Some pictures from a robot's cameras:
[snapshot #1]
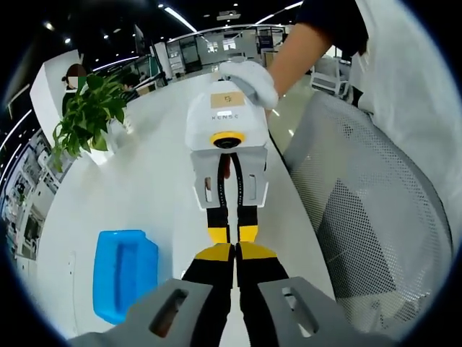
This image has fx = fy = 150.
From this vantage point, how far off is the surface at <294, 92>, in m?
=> 2.87 m
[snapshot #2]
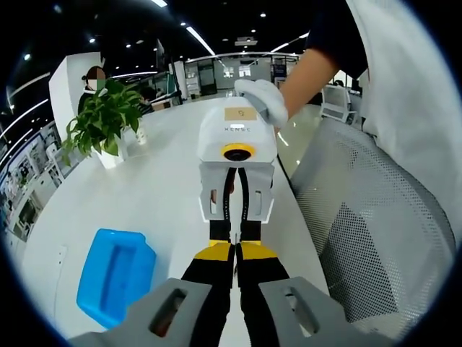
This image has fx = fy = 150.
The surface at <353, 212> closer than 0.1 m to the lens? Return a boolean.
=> false
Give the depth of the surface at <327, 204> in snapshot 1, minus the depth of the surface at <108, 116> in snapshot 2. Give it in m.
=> -0.13 m
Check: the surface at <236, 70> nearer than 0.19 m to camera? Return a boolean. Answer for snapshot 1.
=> true
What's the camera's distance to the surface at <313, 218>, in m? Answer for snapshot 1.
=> 0.24 m
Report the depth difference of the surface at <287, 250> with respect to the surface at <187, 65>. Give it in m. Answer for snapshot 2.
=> -4.11 m
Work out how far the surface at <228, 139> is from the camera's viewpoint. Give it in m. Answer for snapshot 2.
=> 0.11 m
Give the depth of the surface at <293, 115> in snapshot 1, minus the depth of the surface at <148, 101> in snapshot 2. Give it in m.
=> 0.65 m
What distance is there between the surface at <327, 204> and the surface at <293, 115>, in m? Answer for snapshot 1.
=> 2.27 m
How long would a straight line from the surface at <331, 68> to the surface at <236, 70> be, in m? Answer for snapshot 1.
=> 2.26 m
